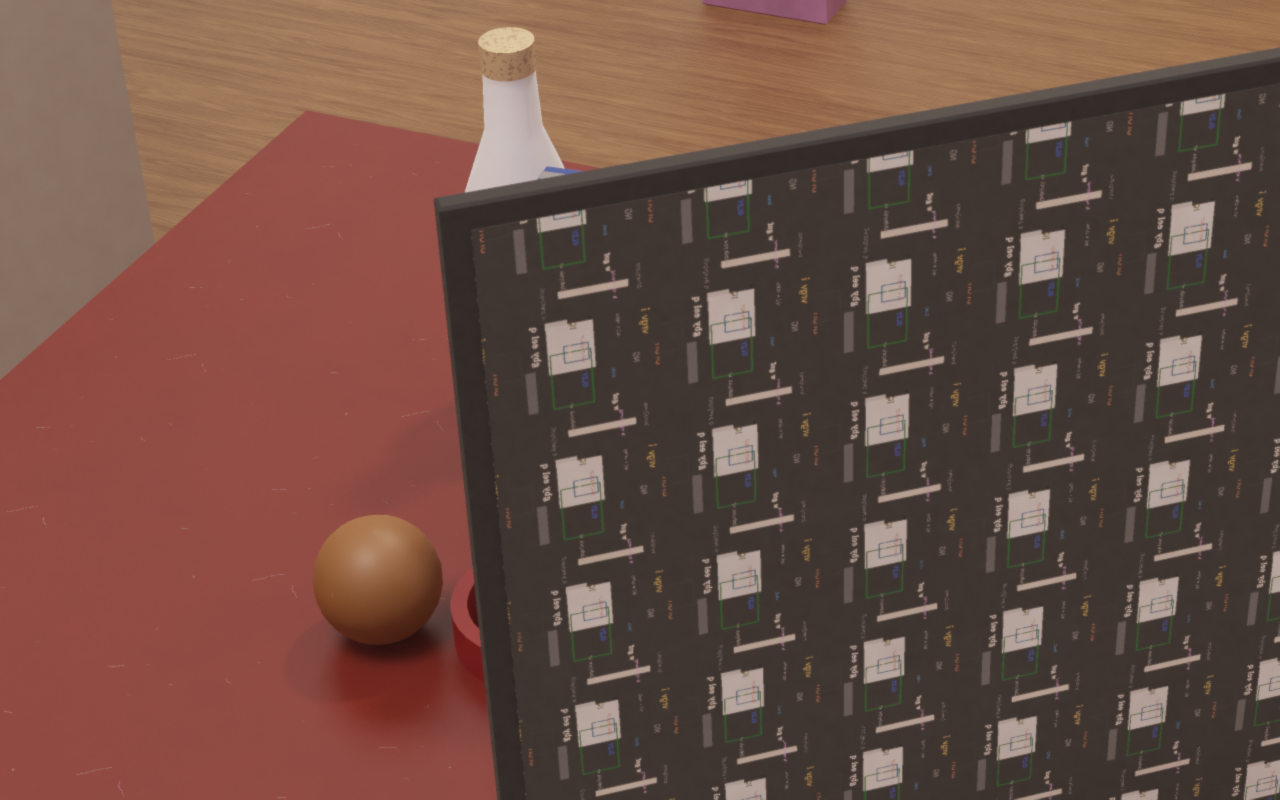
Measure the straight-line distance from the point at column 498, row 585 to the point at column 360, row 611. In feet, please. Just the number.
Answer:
1.5
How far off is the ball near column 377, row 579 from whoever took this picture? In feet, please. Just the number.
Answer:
4.3
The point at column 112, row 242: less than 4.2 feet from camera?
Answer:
no
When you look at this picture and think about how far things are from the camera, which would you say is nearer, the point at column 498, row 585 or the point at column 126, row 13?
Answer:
point at column 498, row 585
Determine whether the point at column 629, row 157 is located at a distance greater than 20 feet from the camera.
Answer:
no
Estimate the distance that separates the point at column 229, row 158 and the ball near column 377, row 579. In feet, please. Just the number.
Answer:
7.7
